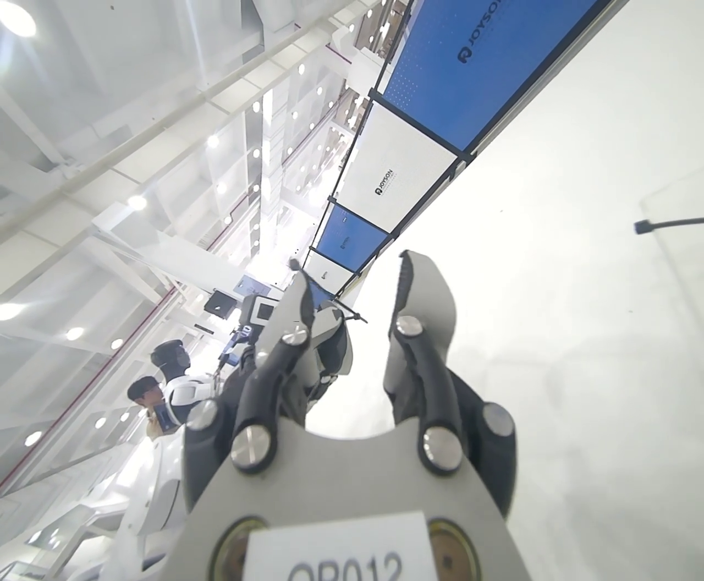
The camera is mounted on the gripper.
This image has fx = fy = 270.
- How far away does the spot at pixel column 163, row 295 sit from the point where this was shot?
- 23.2 ft
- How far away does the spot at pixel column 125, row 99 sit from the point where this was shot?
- 16.5 ft
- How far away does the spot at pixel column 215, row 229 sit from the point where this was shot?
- 25.0 ft
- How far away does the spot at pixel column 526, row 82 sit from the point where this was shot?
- 6.0 ft
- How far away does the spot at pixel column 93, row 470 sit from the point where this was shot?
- 19.5 ft
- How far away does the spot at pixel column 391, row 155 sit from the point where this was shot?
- 8.4 ft
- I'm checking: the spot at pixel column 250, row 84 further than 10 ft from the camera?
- Yes
